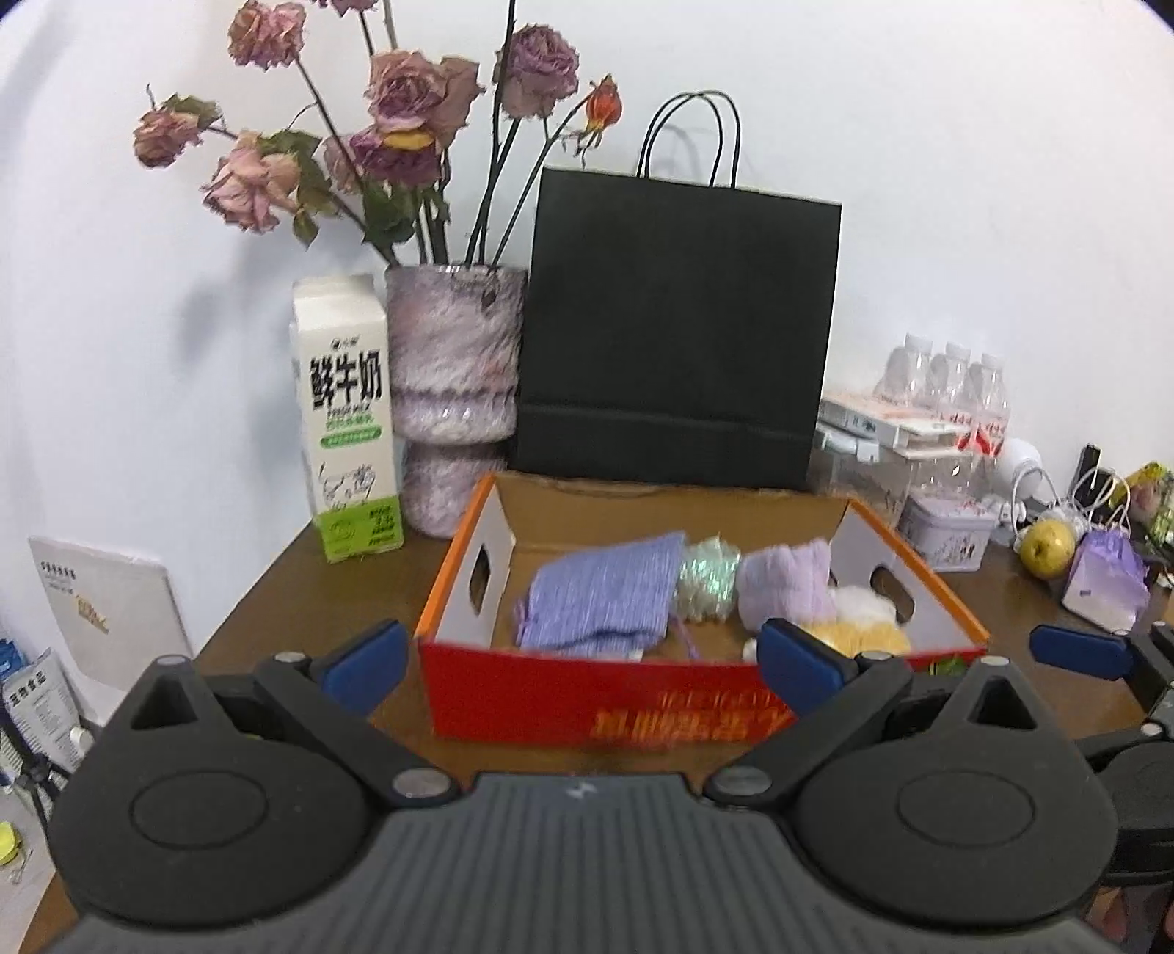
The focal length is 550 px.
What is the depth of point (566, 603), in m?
0.332
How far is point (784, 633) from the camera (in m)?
0.123
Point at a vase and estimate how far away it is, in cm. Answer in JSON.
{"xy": [451, 388], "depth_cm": 42.4}
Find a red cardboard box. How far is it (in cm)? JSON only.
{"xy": [557, 696], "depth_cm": 25.5}
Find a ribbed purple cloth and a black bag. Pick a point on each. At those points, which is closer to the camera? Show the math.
Ribbed purple cloth: pixel (602, 599), depth ≈ 32.8 cm
Black bag: pixel (676, 330), depth ≈ 42.9 cm
Comparison: 32.8 < 42.9
Closer: ribbed purple cloth
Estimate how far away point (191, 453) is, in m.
0.579
